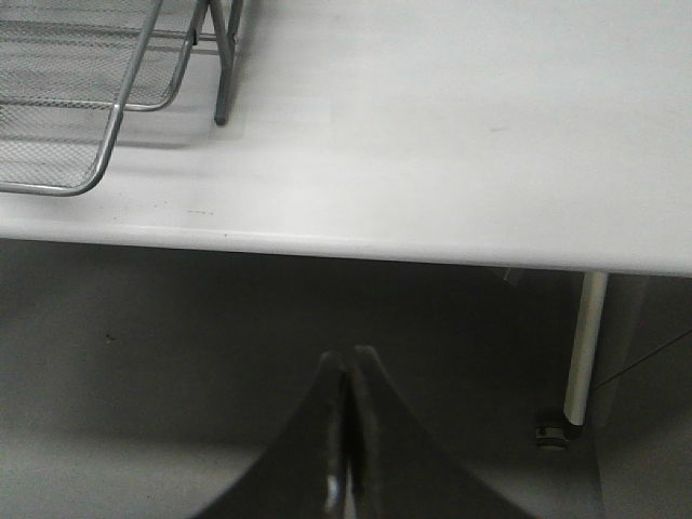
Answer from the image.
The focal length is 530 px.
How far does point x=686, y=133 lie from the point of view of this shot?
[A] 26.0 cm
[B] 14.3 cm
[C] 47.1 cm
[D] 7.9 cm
C
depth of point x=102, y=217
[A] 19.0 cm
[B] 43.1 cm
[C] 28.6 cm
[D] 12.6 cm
B
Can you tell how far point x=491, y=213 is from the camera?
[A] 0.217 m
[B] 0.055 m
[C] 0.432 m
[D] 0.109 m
C
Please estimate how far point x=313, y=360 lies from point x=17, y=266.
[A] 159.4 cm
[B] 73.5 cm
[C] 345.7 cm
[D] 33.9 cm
B
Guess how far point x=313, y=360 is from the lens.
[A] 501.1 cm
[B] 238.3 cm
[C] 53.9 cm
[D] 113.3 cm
D
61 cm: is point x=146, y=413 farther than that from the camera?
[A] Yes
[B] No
A
